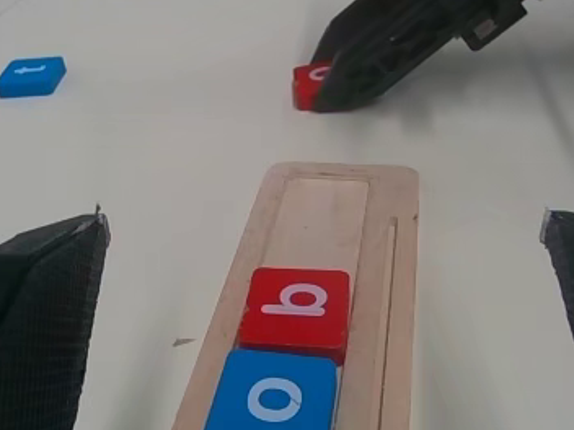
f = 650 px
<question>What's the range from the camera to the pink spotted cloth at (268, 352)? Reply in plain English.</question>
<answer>I can't spot any pink spotted cloth.</answer>
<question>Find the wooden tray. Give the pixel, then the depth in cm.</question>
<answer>(318, 220), 21.8cm</answer>
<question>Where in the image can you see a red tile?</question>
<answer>(310, 85)</answer>
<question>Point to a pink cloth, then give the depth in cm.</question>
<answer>I can't see the pink cloth here.</answer>
